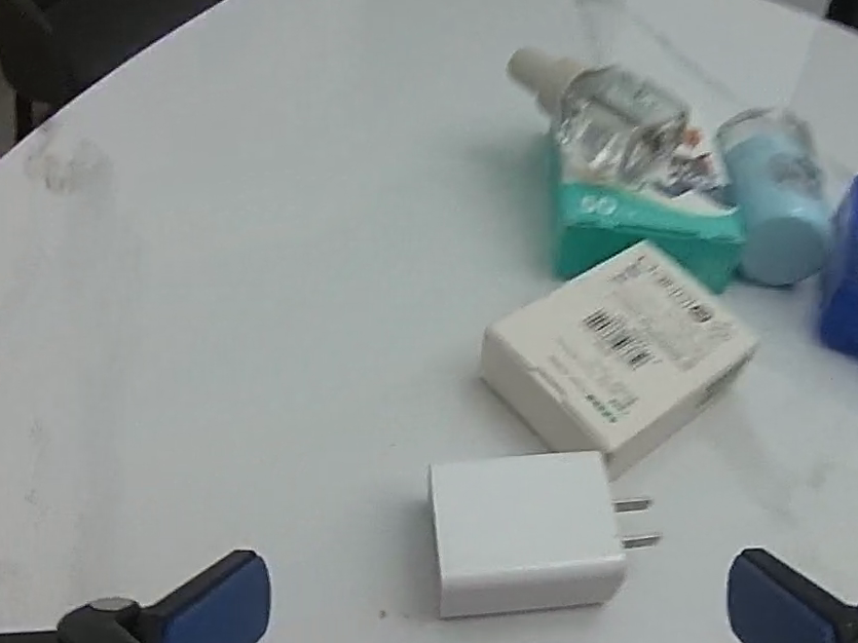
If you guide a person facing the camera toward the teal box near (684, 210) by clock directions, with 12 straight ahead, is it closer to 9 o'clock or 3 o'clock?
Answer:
9 o'clock
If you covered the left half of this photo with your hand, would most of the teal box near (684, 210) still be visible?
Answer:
yes
